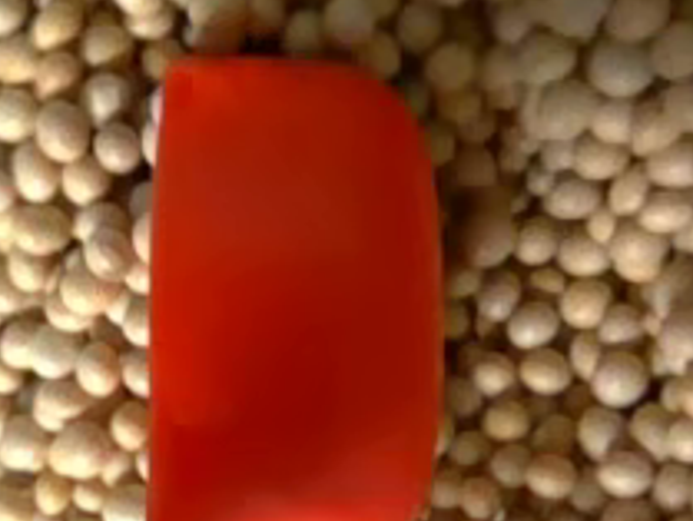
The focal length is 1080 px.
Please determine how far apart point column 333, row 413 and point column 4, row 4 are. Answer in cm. 6.6
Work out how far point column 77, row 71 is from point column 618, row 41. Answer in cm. 6.2
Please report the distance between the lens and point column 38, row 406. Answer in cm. 15.1
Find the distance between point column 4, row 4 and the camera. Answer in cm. 13.0
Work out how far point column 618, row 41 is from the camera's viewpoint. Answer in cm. 12.3
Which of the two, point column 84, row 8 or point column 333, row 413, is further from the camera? point column 84, row 8
